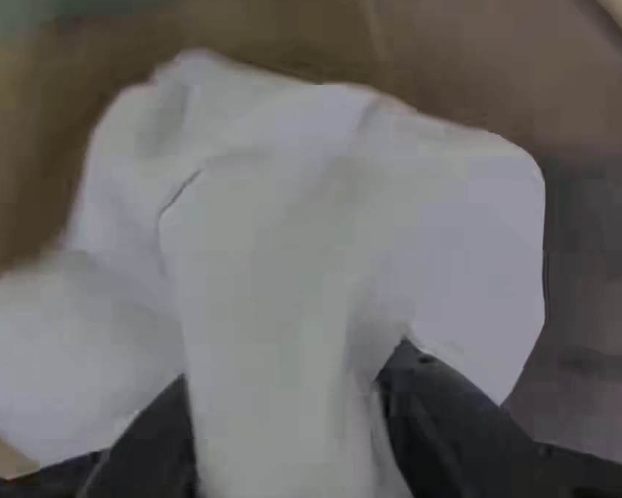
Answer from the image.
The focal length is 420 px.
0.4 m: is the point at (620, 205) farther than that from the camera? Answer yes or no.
No
